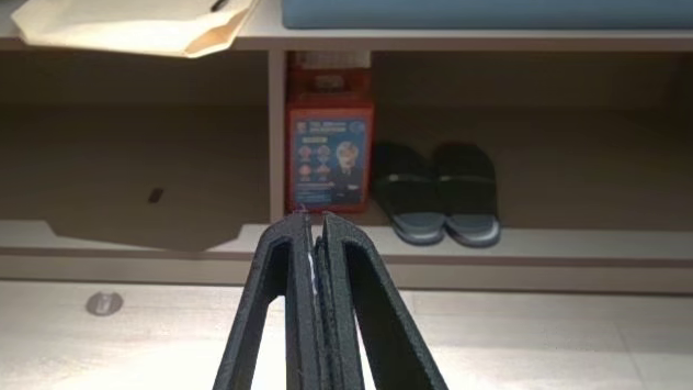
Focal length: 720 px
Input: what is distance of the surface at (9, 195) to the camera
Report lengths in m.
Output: The depth is 1.21 m.
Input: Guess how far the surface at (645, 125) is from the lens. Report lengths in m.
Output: I'd estimate 1.50 m.
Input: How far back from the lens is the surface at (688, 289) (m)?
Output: The depth is 1.20 m.
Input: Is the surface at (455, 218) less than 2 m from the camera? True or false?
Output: True.
